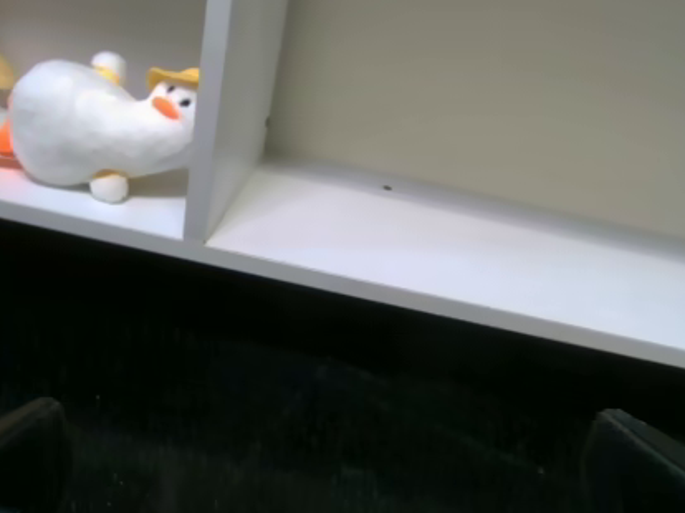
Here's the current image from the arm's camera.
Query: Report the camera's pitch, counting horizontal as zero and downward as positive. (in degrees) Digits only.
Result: 28
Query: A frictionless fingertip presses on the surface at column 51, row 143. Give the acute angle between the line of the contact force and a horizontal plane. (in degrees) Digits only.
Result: 0
